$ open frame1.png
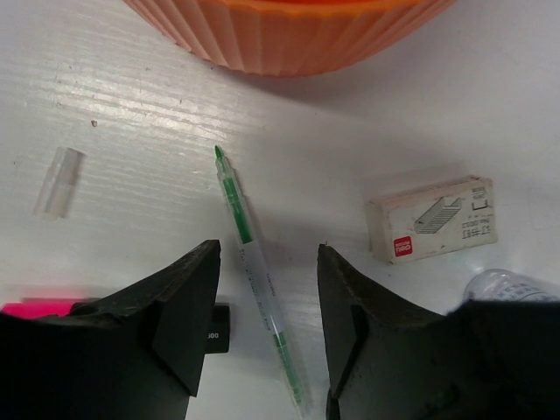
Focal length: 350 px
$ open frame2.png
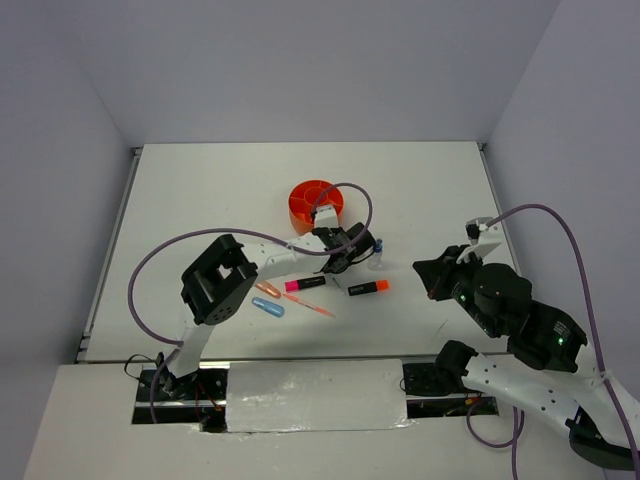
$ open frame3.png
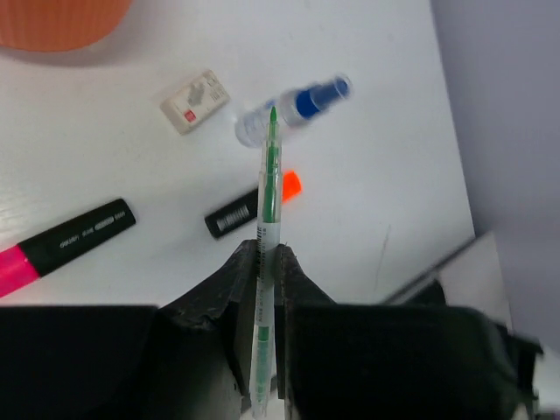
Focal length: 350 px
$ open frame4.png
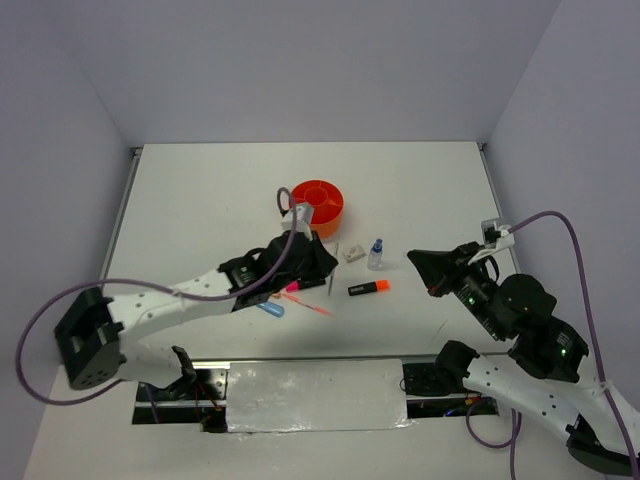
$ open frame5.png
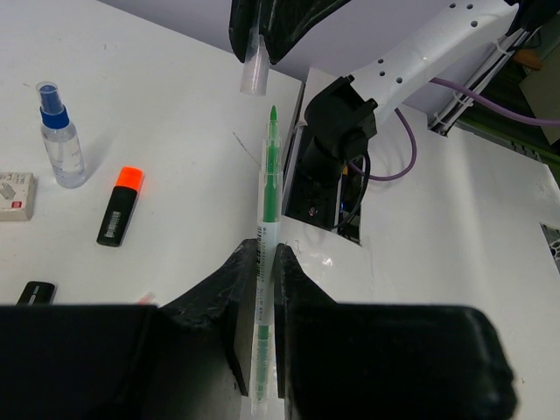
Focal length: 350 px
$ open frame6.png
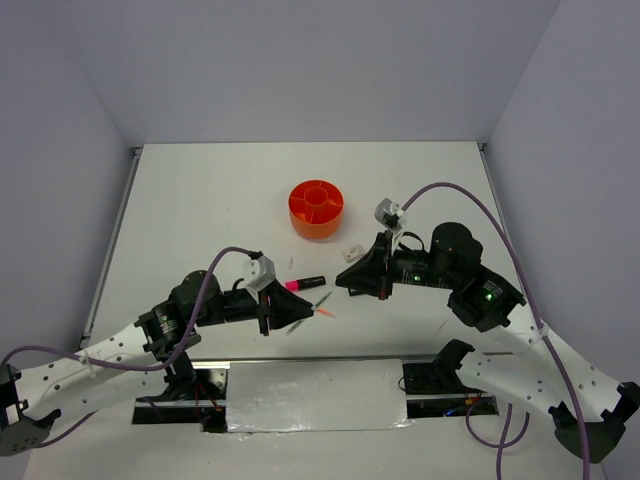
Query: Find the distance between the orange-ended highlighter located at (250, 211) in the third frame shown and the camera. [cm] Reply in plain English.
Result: 31.9 cm, roughly.
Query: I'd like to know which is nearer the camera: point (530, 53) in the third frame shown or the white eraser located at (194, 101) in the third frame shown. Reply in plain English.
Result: The white eraser located at (194, 101) in the third frame shown.
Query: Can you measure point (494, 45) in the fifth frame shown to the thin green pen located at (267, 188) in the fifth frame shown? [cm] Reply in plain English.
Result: Approximately 65.2 cm.
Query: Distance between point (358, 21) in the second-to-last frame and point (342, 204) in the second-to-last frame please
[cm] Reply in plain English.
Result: About 36.0 cm.
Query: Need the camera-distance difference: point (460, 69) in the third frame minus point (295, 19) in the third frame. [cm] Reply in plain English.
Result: Point (460, 69) in the third frame sits 18.8 cm further back.
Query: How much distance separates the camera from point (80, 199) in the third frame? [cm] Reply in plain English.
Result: Looks like 25.2 cm.
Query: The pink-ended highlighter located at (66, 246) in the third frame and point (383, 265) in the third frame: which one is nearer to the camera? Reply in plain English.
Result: It looks like the pink-ended highlighter located at (66, 246) in the third frame is nearer.
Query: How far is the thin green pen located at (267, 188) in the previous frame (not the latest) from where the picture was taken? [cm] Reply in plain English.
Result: It's about 14.1 cm away.
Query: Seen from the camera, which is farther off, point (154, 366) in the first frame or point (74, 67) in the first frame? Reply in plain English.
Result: That would be point (74, 67) in the first frame.
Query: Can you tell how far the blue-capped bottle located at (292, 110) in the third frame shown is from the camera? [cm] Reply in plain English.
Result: About 26.2 cm from the camera.
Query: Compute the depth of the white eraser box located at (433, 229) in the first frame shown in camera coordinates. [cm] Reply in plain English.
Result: About 15.3 cm from the camera.
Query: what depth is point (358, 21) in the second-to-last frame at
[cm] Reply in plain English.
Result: Depth: 62.6 cm.
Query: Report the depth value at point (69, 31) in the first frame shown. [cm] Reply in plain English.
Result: 14.6 cm or so.
